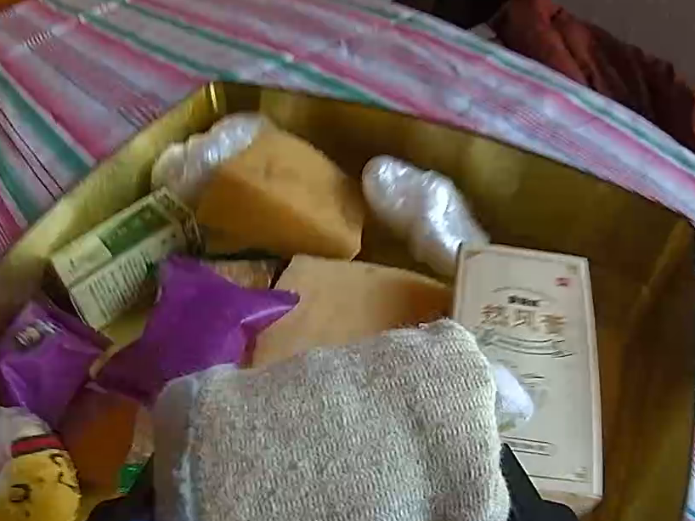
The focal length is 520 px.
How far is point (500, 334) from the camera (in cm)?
16.3
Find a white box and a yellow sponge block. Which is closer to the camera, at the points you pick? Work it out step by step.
White box: pixel (525, 306), depth ≈ 16.9 cm
Yellow sponge block: pixel (284, 199), depth ≈ 21.3 cm
Compare the depths: 16.9 < 21.3
Closer to the camera: white box
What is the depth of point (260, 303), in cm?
17.1
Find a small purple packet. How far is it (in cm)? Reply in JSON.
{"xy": [48, 348], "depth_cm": 18.8}
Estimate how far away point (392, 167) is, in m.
0.231
